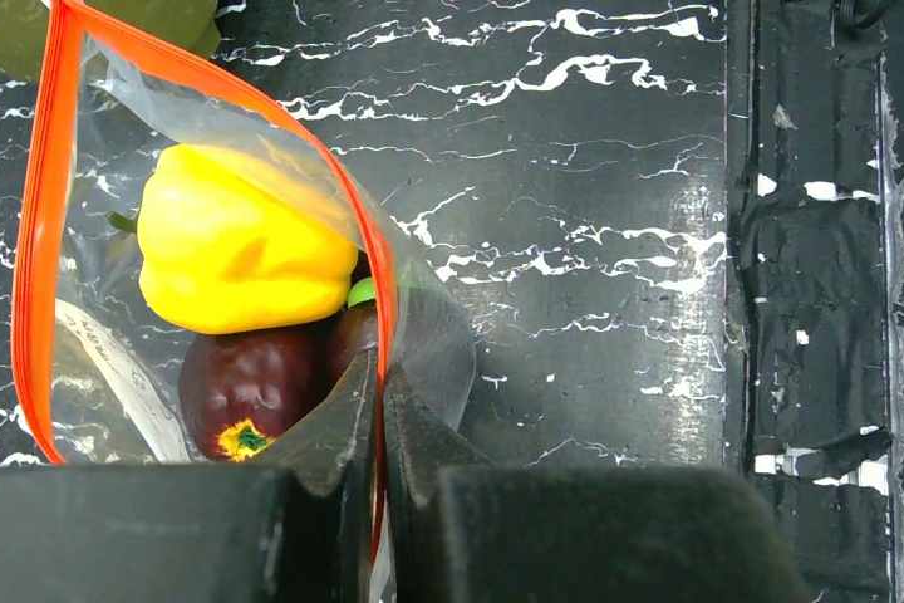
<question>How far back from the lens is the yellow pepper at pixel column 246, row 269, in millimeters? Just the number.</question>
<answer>202</answer>
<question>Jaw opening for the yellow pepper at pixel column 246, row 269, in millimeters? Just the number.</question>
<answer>78</answer>
